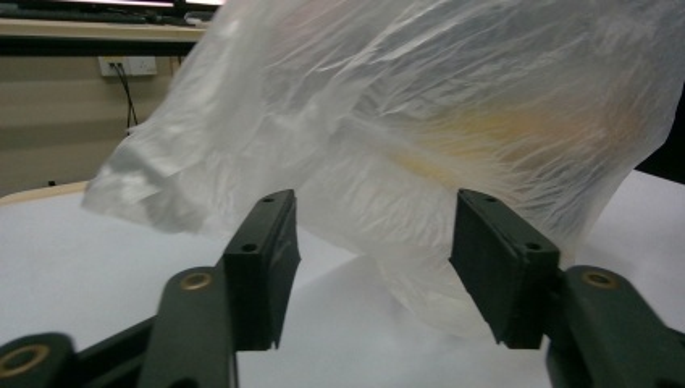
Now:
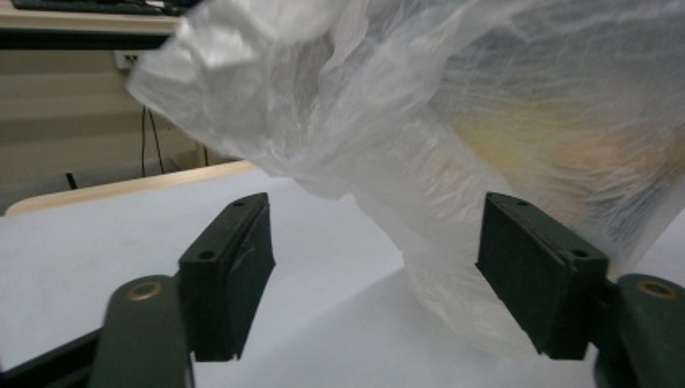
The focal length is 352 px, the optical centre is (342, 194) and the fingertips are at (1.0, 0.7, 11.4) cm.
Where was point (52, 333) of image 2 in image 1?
[42, 307]
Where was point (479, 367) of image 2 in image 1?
[438, 349]
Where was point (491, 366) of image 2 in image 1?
[448, 347]
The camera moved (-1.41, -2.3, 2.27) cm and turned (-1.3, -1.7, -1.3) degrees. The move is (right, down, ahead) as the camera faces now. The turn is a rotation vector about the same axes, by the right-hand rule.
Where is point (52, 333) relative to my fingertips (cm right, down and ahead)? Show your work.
Match in image 1: (42, 307)
Lens distortion: small
Without the rotation = (42, 307) rotated by (1.3, 1.7, 1.3) degrees = (59, 289)
Disparity in y = 289 - 333 = -44 px
Pixels from centre = 289 - 194 = 95 px
Depth = (focal length × move down - pixels from centre × move ahead) / disparity = (352 × (-2.3) - 95 × 2.27) / (-44) = (-809.6 - 215.65) / (-44) = -1025.25 / (-44) = 23.3 cm
Right of the camera ≈ -19.4 cm
Down from the camera ≈ 9.4 cm
Offset = (right, down, depth) - fingertips = (-19.4, 9.4, 23.3) - (1.0, 0.7, 11.4) = (-20.4, 8.7, 11.9) cm
Would the fingertips close on that exact spot? no
